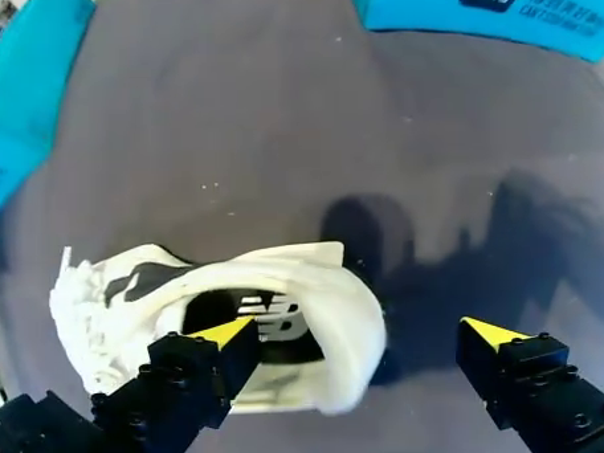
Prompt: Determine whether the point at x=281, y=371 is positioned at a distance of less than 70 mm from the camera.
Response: no

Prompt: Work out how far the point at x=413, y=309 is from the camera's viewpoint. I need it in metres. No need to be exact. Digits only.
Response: 0.19

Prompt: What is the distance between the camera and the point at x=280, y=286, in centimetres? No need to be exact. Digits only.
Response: 11

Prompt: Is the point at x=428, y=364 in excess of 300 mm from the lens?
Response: no

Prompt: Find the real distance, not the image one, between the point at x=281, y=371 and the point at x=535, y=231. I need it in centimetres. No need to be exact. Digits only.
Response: 23

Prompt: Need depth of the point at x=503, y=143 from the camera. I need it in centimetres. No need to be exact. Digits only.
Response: 19

